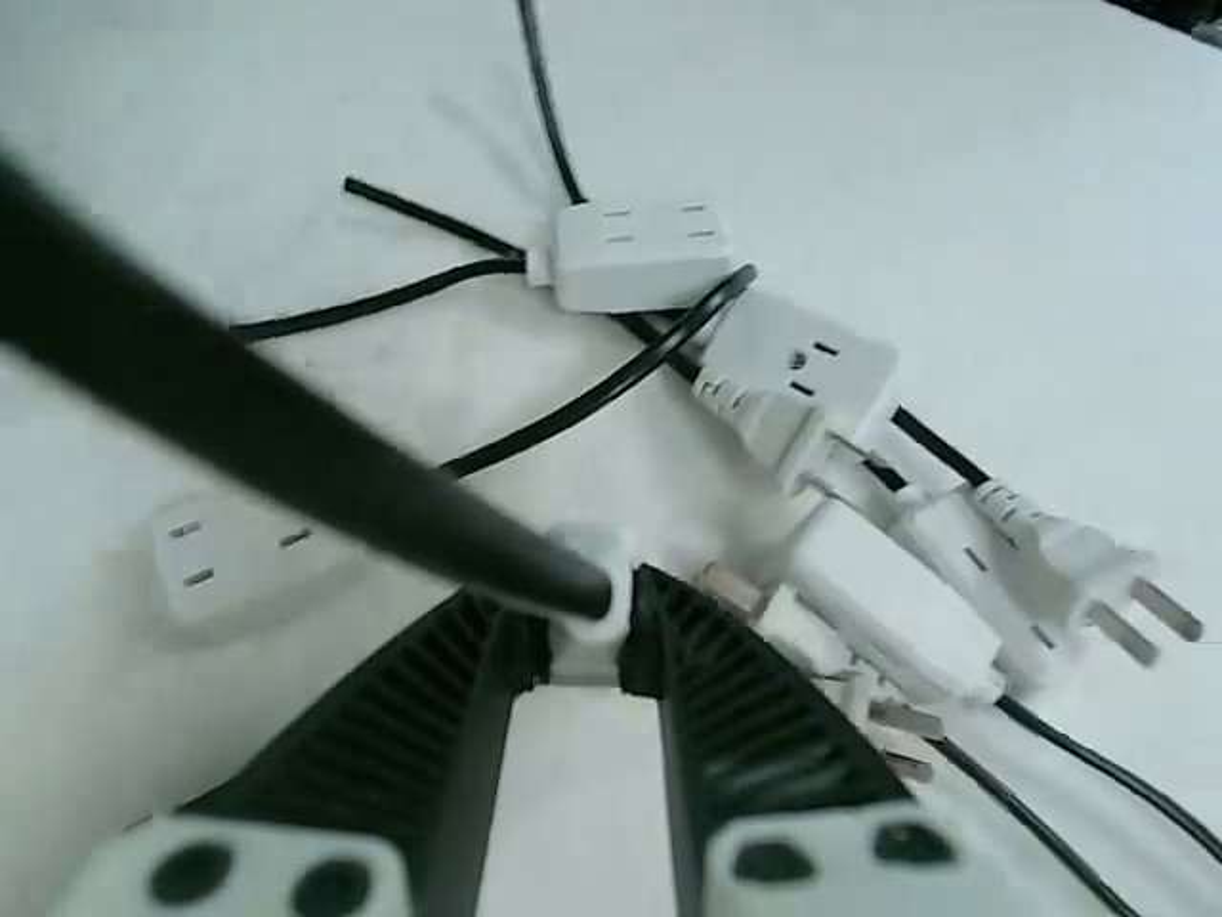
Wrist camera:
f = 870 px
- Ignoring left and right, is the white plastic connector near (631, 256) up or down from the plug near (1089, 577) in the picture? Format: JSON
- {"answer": "up"}
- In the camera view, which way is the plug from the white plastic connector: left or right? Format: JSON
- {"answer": "right"}
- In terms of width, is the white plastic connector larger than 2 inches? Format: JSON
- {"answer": false}
